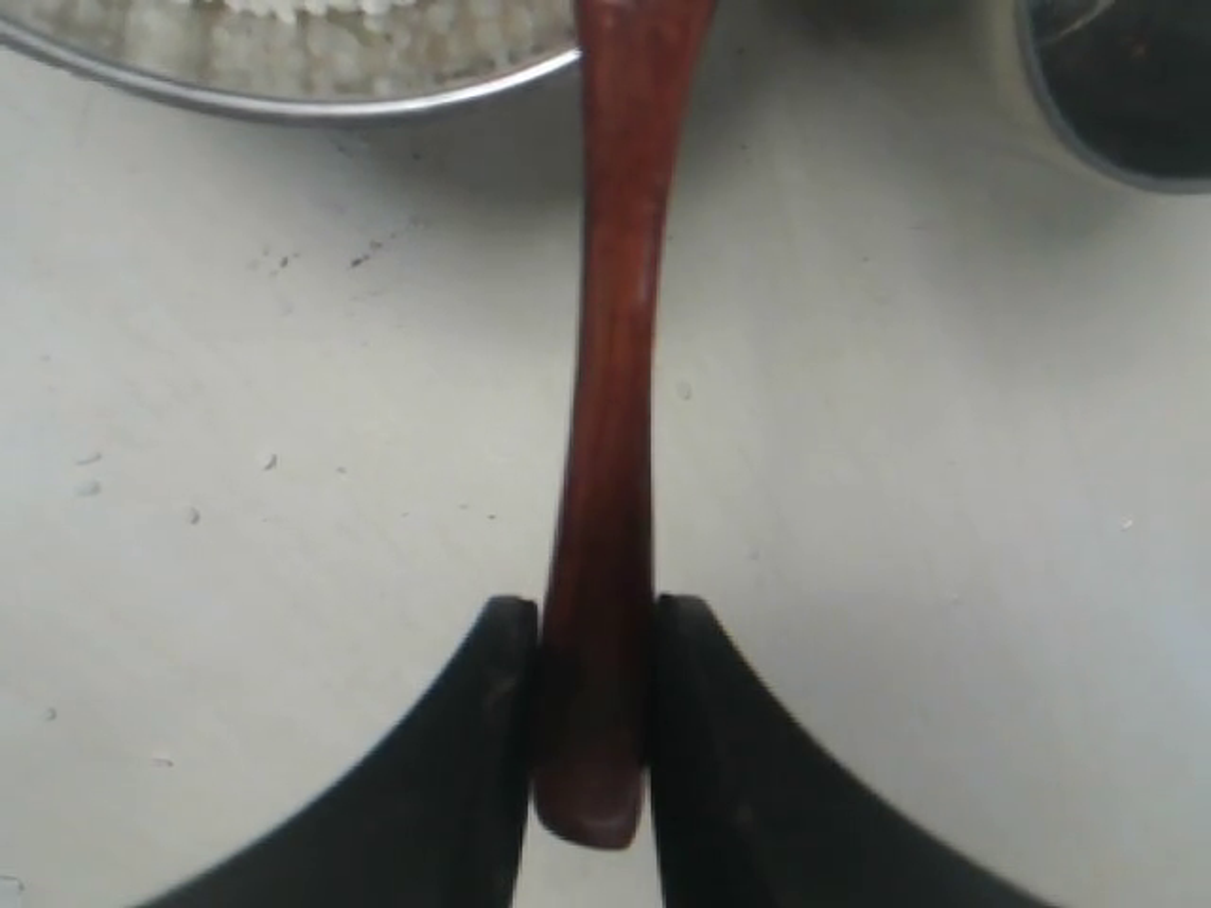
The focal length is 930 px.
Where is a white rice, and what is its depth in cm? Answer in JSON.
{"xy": [284, 48], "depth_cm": 12.6}
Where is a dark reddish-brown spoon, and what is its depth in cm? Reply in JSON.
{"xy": [640, 46], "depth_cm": 9.1}
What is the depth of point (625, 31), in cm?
9.1
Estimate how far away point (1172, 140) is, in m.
0.127
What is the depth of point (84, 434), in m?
0.197
